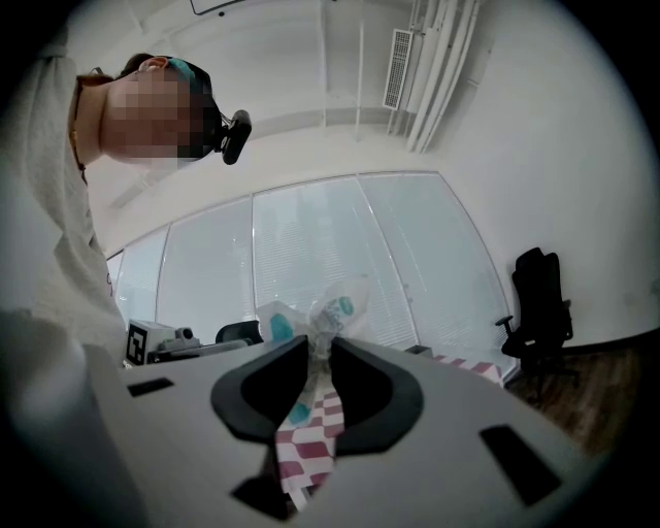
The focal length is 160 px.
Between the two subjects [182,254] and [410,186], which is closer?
[182,254]

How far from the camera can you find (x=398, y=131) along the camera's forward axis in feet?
5.574

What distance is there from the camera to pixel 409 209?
1.290m

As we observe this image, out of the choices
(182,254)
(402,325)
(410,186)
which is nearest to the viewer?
(402,325)

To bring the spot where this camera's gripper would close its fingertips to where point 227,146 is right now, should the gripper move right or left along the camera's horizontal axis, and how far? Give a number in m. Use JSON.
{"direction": "left", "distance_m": 0.135}

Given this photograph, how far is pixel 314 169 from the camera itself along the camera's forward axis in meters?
1.474

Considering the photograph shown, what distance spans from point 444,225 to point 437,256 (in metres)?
0.365

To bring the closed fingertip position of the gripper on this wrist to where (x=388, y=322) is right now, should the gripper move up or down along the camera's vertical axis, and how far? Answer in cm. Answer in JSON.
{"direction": "down", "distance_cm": 34.8}

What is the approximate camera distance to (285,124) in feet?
5.547

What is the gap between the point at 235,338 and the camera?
0.821 metres

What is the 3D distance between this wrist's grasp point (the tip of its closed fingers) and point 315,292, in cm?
98.3

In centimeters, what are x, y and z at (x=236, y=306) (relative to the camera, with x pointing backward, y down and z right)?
(-103.6, 31.3, -64.2)

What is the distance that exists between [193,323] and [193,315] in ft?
0.219

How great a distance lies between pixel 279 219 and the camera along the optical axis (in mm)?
1285

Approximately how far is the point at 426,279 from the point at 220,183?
227.8 centimetres

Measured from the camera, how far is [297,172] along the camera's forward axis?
1466 mm

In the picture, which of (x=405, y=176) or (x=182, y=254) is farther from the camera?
(x=405, y=176)

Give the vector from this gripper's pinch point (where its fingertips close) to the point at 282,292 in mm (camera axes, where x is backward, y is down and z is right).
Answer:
(-973, 148, -295)

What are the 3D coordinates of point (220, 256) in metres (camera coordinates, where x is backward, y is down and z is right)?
(-1.175, -0.067, -0.879)

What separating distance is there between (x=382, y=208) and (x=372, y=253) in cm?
45.2

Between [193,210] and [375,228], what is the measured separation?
1883 millimetres

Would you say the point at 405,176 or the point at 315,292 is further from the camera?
the point at 405,176

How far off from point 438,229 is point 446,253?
23.5 cm

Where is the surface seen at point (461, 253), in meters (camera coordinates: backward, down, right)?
(-1.127, -0.098, 1.223)

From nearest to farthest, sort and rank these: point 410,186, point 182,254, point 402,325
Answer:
point 402,325 < point 182,254 < point 410,186

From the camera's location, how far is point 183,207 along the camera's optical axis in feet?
4.557

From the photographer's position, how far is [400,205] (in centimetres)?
130.7
